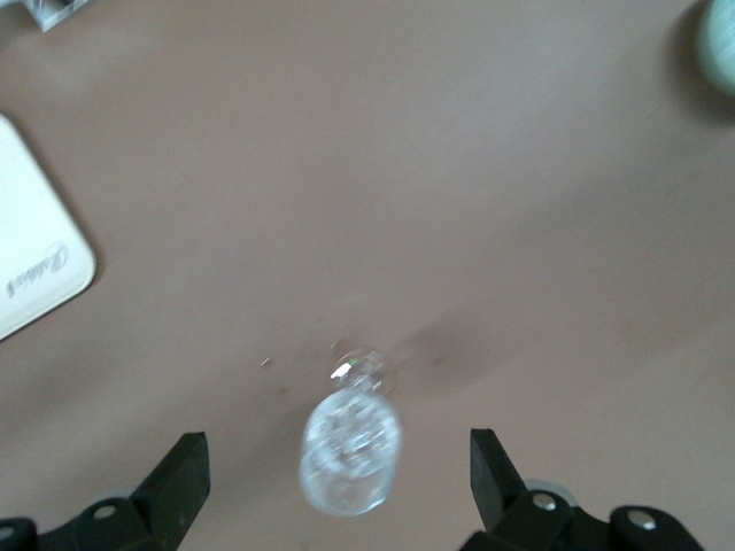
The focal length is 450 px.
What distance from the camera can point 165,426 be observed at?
0.527 metres

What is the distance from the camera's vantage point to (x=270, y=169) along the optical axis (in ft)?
1.587

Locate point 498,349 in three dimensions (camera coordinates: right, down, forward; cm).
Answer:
(14.4, 8.1, 49.6)

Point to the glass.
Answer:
(353, 449)

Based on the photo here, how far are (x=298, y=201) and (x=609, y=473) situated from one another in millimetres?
471

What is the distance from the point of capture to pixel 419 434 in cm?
51.3

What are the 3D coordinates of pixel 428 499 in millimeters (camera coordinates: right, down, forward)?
(69, 263, 522)

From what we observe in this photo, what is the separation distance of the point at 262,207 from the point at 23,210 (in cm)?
27.1

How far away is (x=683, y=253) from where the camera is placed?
47.3cm

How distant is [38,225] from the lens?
496mm

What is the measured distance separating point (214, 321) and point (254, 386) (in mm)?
88

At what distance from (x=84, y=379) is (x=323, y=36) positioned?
0.479 meters

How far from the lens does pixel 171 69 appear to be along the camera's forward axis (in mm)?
475

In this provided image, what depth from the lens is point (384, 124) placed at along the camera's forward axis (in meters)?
0.472

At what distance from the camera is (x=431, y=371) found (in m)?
0.503

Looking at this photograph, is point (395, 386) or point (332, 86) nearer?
point (332, 86)

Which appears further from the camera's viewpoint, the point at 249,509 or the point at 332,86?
the point at 249,509
